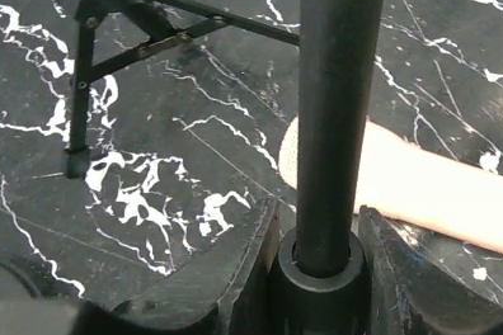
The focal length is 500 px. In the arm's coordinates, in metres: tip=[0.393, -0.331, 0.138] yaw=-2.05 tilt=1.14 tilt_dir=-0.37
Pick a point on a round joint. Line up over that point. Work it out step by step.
Round joint: pixel (308, 303)
Where the gripper would land: (370, 246)
Error right in the picture ≈ 0.006 m (as if seen from straight overhead; perspective puts the point's pixel left of the landing spot)
Error up in the picture ≈ -0.024 m
Picture right, in the arm's axes = (cos(yaw), sin(yaw)) = (cos(-2.05), sin(-2.05)) = (-0.461, -0.887)
Picture up, in the arm's axes = (-sin(yaw), cos(yaw)) = (0.887, -0.461)
Move = error right * picture right + error up * picture up = 0.006 * (-0.461, -0.887) + (-0.024) * (0.887, -0.461) = (-0.024, 0.006) m
Target = tip + move = (0.393, -0.331) + (-0.024, 0.006) = (0.369, -0.325) m
Length of the move = sqrt((-0.024)^2 + 0.006^2) = 0.025 m
Lined up to begin with (within 0.02 m)? 0.025 >= 0.02, so no
